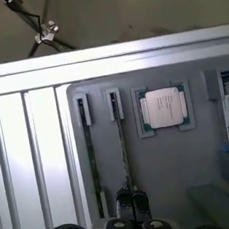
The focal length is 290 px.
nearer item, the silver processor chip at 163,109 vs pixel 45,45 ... The silver processor chip at 163,109.
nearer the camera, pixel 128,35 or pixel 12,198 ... Pixel 12,198.
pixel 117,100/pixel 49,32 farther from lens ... Pixel 49,32.
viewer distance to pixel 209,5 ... 118.2 centimeters.
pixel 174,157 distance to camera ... 33.4 centimeters.
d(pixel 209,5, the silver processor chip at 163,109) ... 102.6 centimeters.
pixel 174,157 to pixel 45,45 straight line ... 60.5 centimeters.
